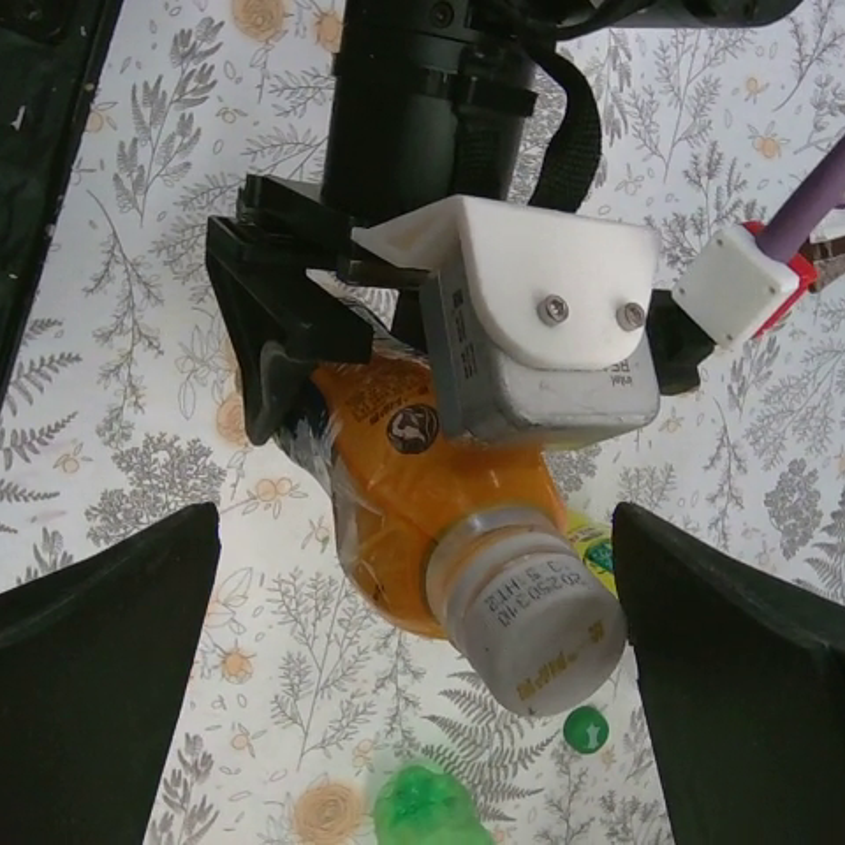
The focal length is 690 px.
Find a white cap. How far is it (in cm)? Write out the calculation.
Pixel: (534, 620)
Opposite edges: (473, 555), (594, 691)
Size in pixels = √((594 - 473)² + (691 - 555)²) = 182 px
Physical size ≈ 3.4 cm
Distance = focal length × physical size / size in pixels = 690 × 3.4 / 182 = 12.9 cm
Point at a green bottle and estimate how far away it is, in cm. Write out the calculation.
Pixel: (425, 808)
Opposite edges: (375, 804), (472, 804)
Size in pixels = 472 - 375 = 97 px
Physical size ≈ 6.1 cm
Distance = focal length × physical size / size in pixels = 690 × 6.1 / 97 = 43.4 cm
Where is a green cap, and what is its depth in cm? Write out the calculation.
Pixel: (585, 726)
Opposite edges: (570, 746), (601, 715)
Size in pixels = √((601 - 570)² + (746 - 715)²) = 44 px
Physical size ≈ 3.0 cm
Distance = focal length × physical size / size in pixels = 690 × 3.0 / 44 = 47.0 cm
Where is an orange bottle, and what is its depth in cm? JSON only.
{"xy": [451, 544], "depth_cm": 14.4}
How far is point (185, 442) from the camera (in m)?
0.375
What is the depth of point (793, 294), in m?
0.132
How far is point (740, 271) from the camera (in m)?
0.133
